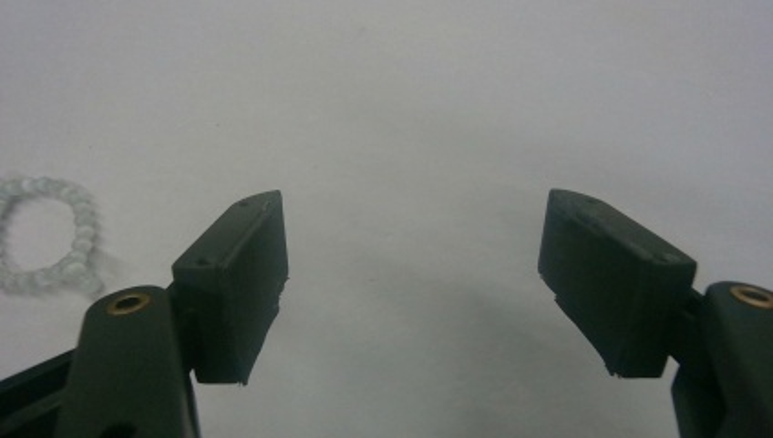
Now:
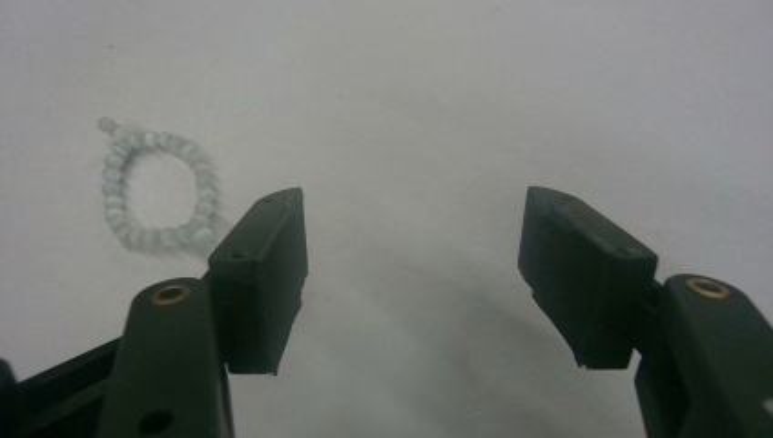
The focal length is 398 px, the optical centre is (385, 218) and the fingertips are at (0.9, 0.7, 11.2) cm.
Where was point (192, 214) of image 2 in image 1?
[68, 252]
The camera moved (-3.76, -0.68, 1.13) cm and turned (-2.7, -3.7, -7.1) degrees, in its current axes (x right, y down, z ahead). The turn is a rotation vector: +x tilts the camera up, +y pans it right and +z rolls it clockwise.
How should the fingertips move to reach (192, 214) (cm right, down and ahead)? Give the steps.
Same point in image 1: (68, 252)
Lens distortion: small
Corrected for the turn = (68, 252) rotated by (2.7, 3.7, 7.1) degrees = (108, 196)
Shift in x = 108 − 192 = -84 px
Pixels from centre = 108 − 385 = -277 px
Depth = (focal length × move right − pixels from centre × move ahead) / shift = (398 × (-3.76) − (-277) × 1.13) / (-84) = (-1496.48 − (-313.01)) / (-84) = -1183.47 / (-84) = 14.1 cm
Right of the camera = (x − centre x) × depth / focal length = (192 − 385) × 14.1 / 398 = -6.8 cm
Down from the camera = (y − centre y) × depth / focal length = (214 − 218) × 14.1 / 398 = -0.1 cm
Offset = (right, down, depth) − fingertips = (-6.8, -0.1, 14.1) − (0.9, 0.7, 11.2) = (-7.7, -0.8, 2.9) cm
Between the fingers? no
